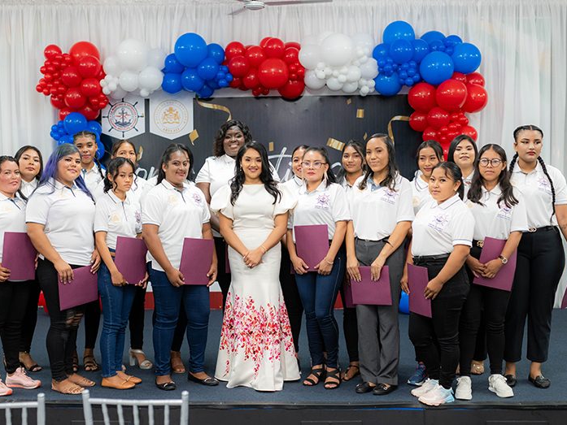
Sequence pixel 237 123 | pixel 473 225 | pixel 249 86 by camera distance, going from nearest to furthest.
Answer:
pixel 473 225, pixel 237 123, pixel 249 86

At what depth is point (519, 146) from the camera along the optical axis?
3679mm

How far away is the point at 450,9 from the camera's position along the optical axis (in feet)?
20.1

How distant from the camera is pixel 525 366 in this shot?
418cm

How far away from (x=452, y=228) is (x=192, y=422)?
1694 mm

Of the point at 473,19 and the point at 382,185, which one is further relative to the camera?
the point at 473,19

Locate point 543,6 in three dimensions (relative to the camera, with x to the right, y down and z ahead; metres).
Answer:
(2.46, -1.96, 6.14)

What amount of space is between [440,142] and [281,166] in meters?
1.48

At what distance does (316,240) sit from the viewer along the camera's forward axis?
3700 millimetres

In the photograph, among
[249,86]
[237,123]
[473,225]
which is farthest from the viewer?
[249,86]

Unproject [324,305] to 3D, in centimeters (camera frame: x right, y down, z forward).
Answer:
(24, 54, 373)

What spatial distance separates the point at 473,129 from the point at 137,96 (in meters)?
3.09

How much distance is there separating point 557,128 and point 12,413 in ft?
17.2

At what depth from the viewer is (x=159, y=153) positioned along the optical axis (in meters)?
6.13

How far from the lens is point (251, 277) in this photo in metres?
3.81

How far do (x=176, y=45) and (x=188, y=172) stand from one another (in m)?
2.20

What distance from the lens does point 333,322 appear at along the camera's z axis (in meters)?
3.81

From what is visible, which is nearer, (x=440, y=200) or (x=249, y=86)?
(x=440, y=200)

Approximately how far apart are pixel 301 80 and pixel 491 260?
9.54ft

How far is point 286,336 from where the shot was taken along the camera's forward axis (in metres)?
3.86

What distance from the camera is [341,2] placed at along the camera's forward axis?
6133mm

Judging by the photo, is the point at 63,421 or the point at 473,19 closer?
the point at 63,421

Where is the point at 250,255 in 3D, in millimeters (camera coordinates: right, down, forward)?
(-189, 251, 3735)
